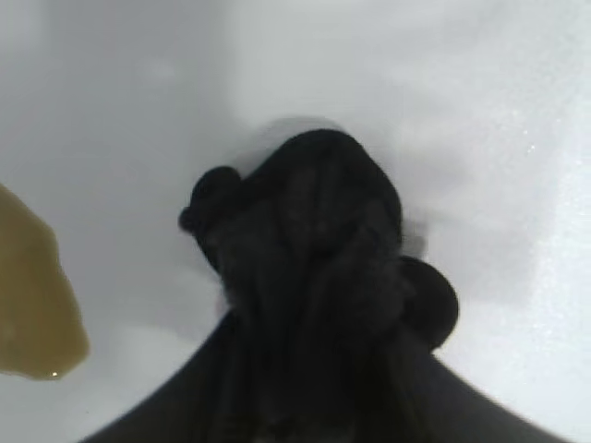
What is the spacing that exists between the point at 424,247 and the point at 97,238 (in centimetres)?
10.5

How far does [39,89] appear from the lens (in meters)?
0.147

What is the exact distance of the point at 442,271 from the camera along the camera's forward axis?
0.472ft

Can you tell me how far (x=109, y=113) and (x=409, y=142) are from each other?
0.297 ft

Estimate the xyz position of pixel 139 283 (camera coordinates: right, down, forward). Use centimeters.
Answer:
(-5.3, 2.4, 15.9)

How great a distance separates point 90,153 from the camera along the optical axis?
0.492 ft

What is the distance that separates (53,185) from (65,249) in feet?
0.072

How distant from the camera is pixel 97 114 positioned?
14.7cm

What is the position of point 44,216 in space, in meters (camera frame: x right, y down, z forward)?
(-0.084, 0.002, 0.158)

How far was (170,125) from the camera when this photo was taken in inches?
5.66

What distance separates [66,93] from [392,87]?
9.8cm

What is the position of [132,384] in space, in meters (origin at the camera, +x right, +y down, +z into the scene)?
(-0.059, 0.062, 0.170)

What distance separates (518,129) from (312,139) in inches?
2.21

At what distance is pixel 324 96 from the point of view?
0.135 meters

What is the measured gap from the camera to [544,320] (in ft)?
0.468

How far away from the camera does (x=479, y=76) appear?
0.128 meters

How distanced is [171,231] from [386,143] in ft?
0.240

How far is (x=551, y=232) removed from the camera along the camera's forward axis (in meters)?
0.136
